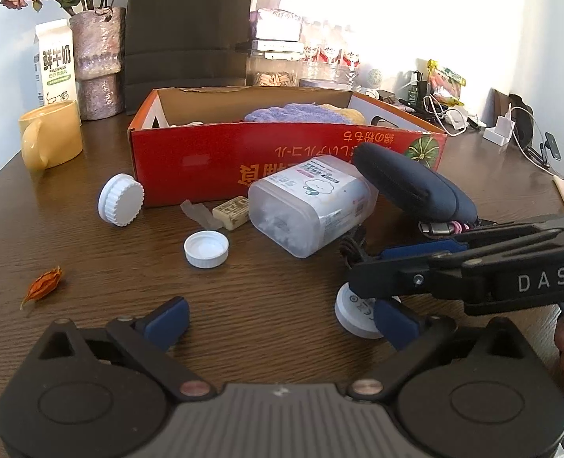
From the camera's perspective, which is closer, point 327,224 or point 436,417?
point 436,417

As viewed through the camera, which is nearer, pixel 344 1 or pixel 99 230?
pixel 99 230

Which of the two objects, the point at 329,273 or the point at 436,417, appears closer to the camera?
the point at 436,417

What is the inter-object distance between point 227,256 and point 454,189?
0.184 meters

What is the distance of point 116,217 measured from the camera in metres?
0.198

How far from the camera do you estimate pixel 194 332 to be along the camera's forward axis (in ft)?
0.484

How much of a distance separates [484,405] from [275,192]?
17.2 cm

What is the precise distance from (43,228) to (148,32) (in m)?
0.454

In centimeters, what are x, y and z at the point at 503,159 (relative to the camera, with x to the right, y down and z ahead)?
(53.4, -16.8, 54.7)

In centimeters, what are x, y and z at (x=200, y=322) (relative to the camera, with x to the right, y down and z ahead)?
(-4.5, 5.2, 15.4)

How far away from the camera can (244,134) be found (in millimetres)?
224

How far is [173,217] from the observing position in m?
0.231

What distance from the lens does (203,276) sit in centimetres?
18.3

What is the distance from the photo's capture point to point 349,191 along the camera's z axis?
0.203m

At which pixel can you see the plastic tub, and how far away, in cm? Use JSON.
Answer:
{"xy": [311, 204], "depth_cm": 18.5}

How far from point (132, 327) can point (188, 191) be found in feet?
0.533

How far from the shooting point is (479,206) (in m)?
0.309

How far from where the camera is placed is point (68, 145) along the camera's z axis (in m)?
0.315
